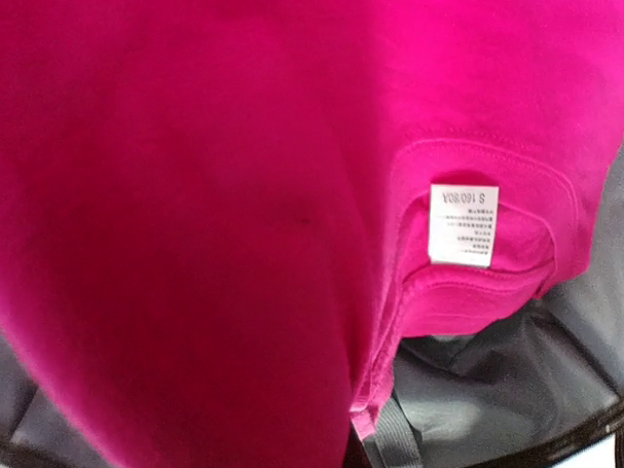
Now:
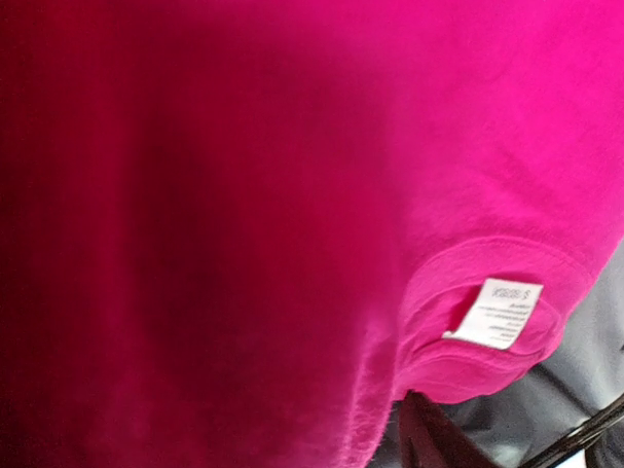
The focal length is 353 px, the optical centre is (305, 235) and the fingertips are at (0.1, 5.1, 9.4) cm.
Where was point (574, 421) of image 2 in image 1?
[600, 401]
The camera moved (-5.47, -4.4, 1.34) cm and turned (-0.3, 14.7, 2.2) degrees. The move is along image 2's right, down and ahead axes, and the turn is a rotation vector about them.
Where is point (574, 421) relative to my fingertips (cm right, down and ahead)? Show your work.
In image 1: (600, 401)
Lens distortion: too large to triangulate
Estimated depth ~ 19.8 cm
Right of the camera ~ 21.5 cm
Down from the camera ~ 14.8 cm
Offset = (right, down, depth) - fingertips = (21.5, 14.8, 19.8) - (0.1, 5.1, 9.4) = (21.4, 9.7, 10.4) cm
Between the fingers? no
